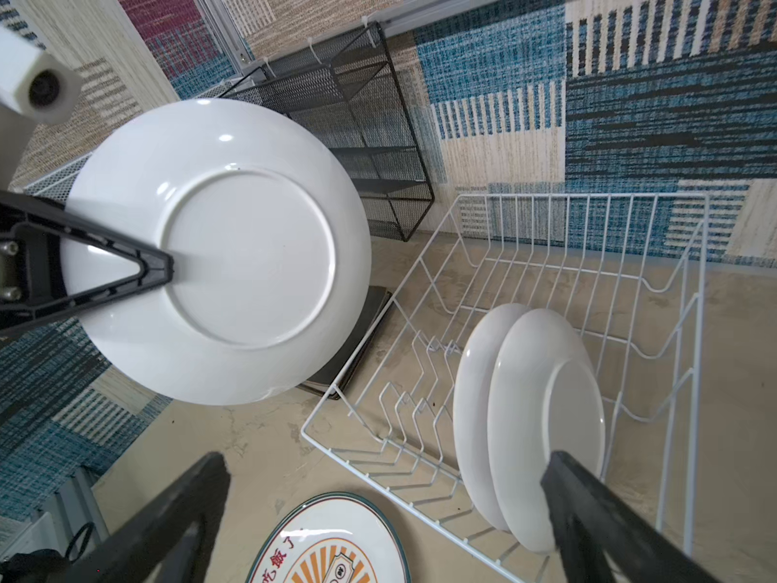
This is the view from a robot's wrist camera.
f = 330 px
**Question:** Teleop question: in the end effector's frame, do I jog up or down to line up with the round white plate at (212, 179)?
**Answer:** Up

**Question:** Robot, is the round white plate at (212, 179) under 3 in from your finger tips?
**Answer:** No

